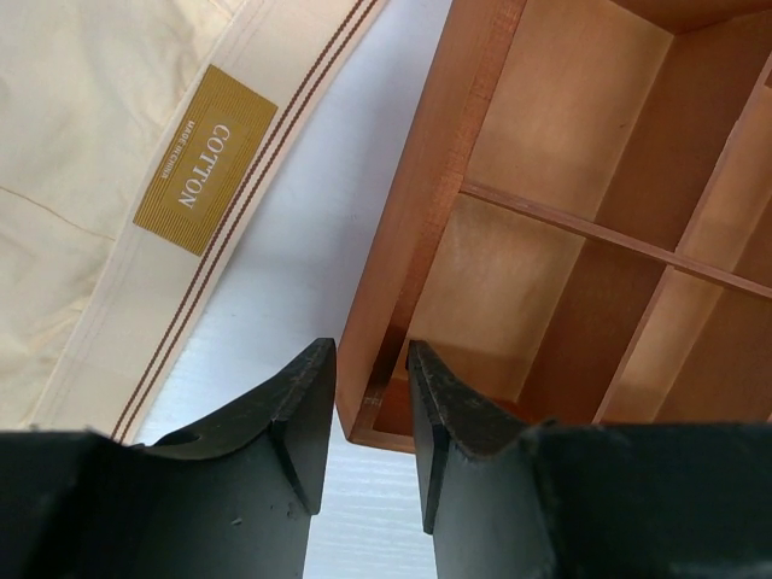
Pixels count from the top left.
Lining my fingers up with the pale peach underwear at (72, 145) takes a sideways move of 4 in to the left.
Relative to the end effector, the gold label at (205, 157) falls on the left.
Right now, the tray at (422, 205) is 2 in from the gripper tips.
